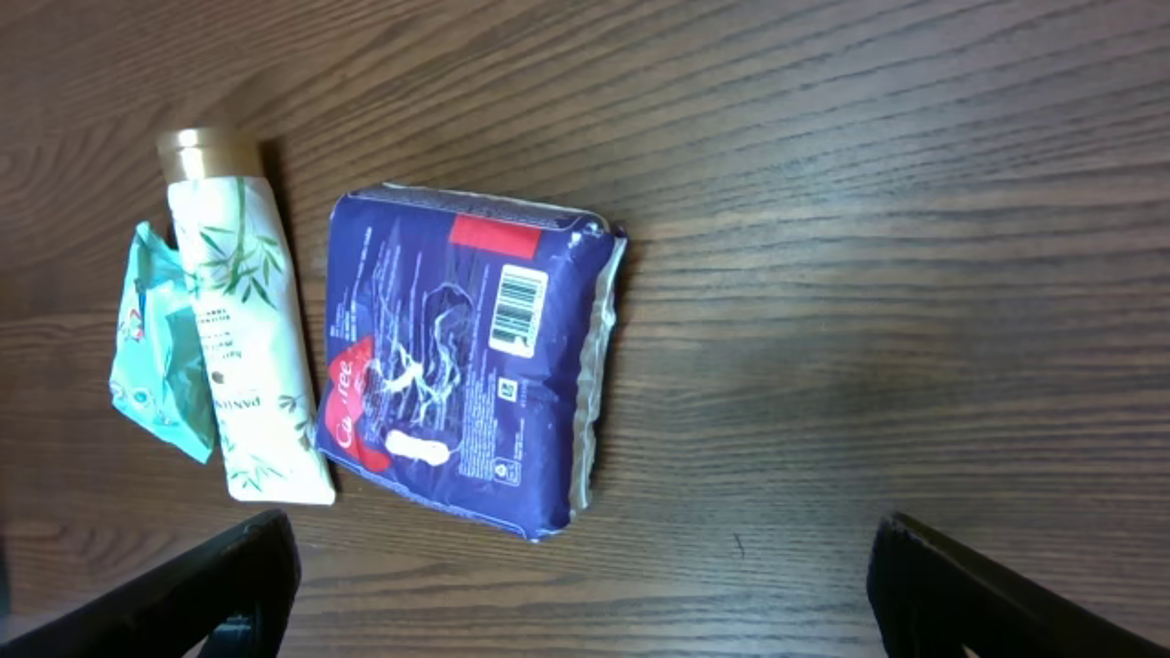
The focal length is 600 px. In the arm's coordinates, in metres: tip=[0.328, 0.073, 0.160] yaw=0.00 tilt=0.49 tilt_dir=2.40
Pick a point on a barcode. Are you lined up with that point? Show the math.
Barcode: pixel (521, 282)
Going straight down, the gripper lands at: (727, 368)
Offset right in the picture ≈ -0.070 m
Offset up in the picture ≈ 0.037 m
Picture right, in the arm's axes = (cos(yaw), sin(yaw)) = (cos(0.00), sin(0.00)) = (1.000, 0.000)
Picture up, in the arm's axes = (-sin(yaw), cos(yaw)) = (0.000, 1.000)
Move = offset right × picture right + offset up × picture up = -0.070 × (1.000, 0.000) + 0.037 × (0.000, 1.000) = (-0.070, 0.037) m
Target = tip + move = (0.328, 0.073) + (-0.070, 0.037) = (0.258, 0.110) m
Distance to move = √((-0.070)² + 0.037²) = 0.079 m
Lined up (within 0.02 m)? 0.079 ≥ 0.02, so no
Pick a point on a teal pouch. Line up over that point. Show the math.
Teal pouch: pixel (159, 392)
Going straight down, the gripper lands at: (727, 368)
Offset right in the picture ≈ -0.326 m
Offset up in the picture ≈ -0.032 m
Picture right, in the arm's axes = (cos(yaw), sin(yaw)) = (cos(0.00), sin(0.00)) = (1.000, 0.000)
Picture up, in the arm's axes = (-sin(yaw), cos(yaw)) = (0.000, 1.000)
Move = offset right × picture right + offset up × picture up = -0.326 × (1.000, 0.000) + (-0.032) × (0.000, 1.000) = (-0.326, -0.032) m
Target = tip + move = (0.328, 0.073) + (-0.326, -0.032) = (0.002, 0.041) m
Distance to move = √((-0.326)² + (-0.032)²) = 0.328 m
Lined up before the move (within 0.02 m)? 0.328 ≥ 0.02, so no
